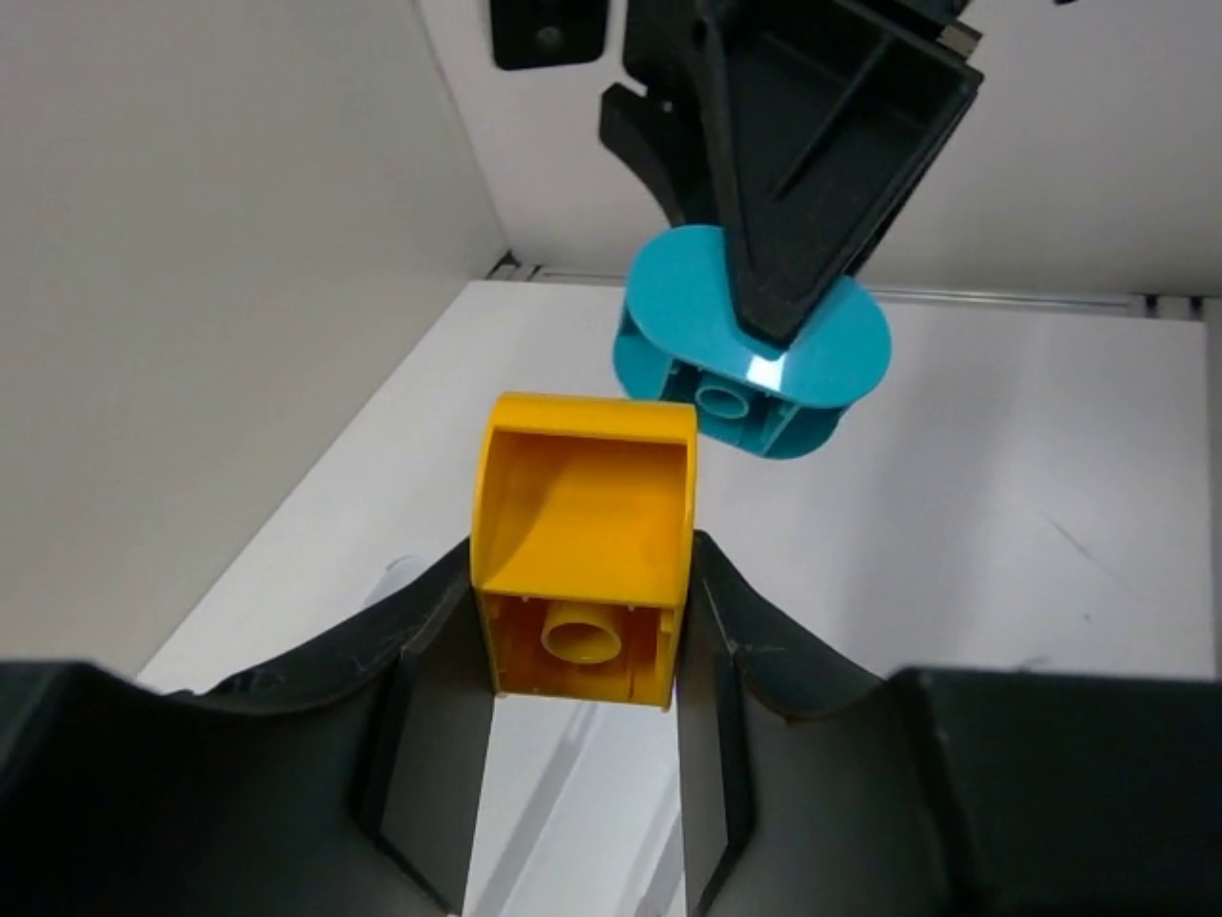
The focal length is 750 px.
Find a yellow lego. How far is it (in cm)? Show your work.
Pixel: (583, 520)
Endpoints: (472, 537), (689, 558)
Size in the image = √((689 − 472)² + (558 − 537)²) = 218 px
Physical size ≈ 3.3 cm
Distance from the camera = focal length × physical size ÷ size in the image = 750 × 3.3 ÷ 218 = 11.4 cm
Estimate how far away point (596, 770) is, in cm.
44.3
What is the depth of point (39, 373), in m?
0.491
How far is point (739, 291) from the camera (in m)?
0.168
